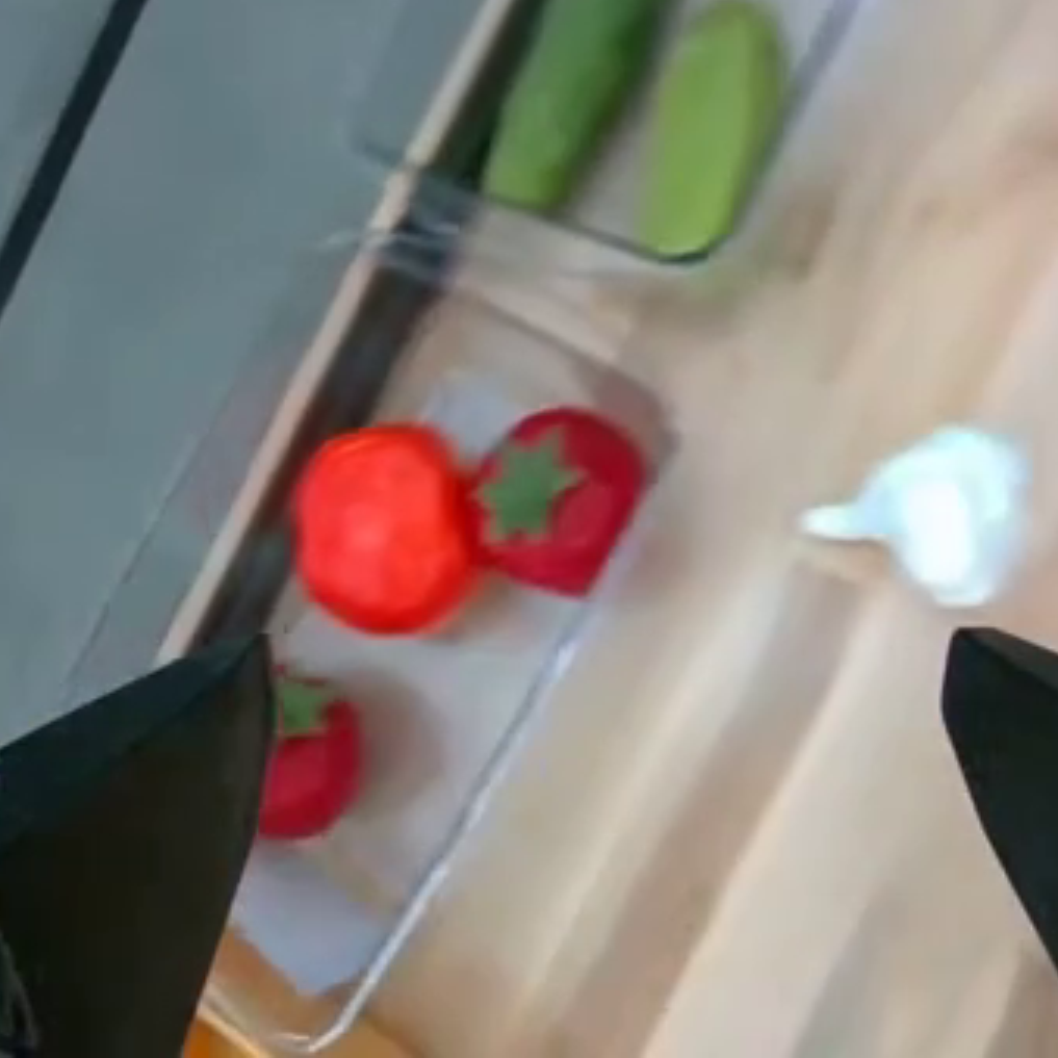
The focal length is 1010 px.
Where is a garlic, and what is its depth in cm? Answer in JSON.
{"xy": [940, 500], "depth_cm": 31.5}
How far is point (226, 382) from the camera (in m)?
1.544
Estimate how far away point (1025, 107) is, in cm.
37.5
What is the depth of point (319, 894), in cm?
39.2
